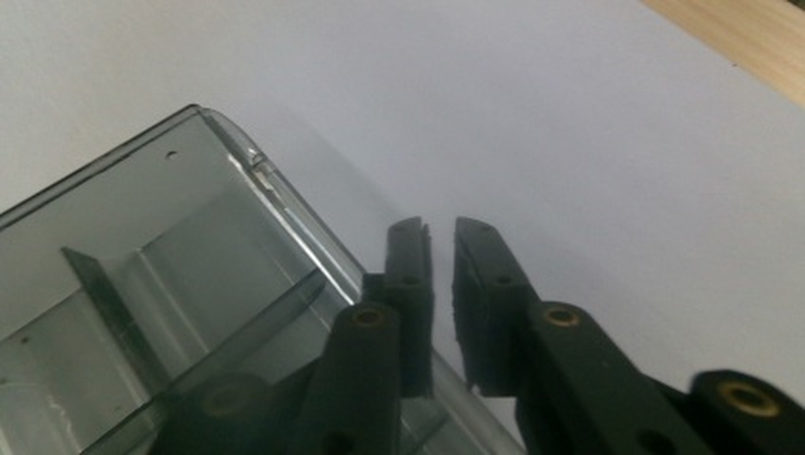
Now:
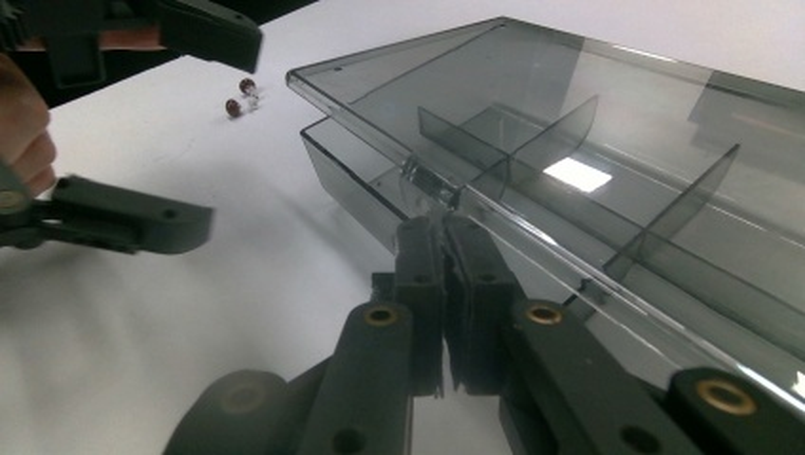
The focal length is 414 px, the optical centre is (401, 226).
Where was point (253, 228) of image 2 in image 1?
out of view
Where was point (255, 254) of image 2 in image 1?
out of view
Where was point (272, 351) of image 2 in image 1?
out of view
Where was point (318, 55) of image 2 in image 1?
out of view
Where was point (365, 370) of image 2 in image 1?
on the gripper
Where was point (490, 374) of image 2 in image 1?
on the gripper
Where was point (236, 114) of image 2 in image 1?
out of view
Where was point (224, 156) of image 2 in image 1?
out of view
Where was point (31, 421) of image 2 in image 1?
out of view
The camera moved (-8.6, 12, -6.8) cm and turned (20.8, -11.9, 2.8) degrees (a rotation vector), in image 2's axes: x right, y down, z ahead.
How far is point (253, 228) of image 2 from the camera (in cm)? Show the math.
Match in image 1: out of view, so can't triangulate
Estimated depth ≈ 20.4 cm
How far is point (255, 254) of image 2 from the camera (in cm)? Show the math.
Match in image 1: out of view, so can't triangulate
Estimated depth ≈ 19.2 cm
